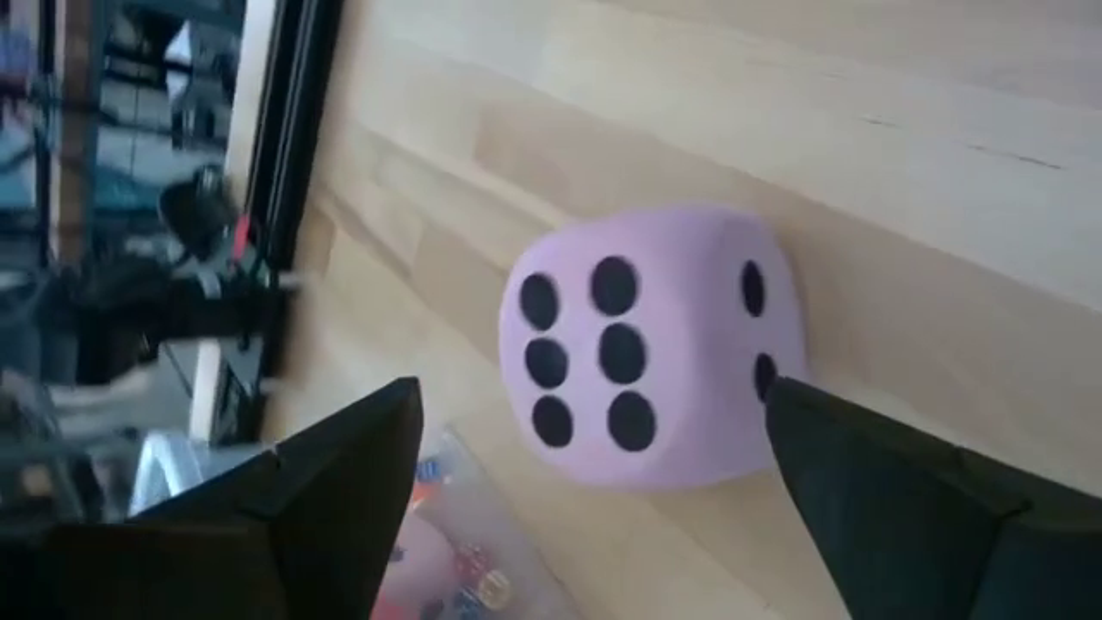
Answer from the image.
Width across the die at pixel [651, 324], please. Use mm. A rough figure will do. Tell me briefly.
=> The width of the die at pixel [651, 324] is 100 mm.
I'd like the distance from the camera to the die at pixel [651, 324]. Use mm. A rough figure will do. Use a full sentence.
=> The distance from the camera to the die at pixel [651, 324] is 152 mm.
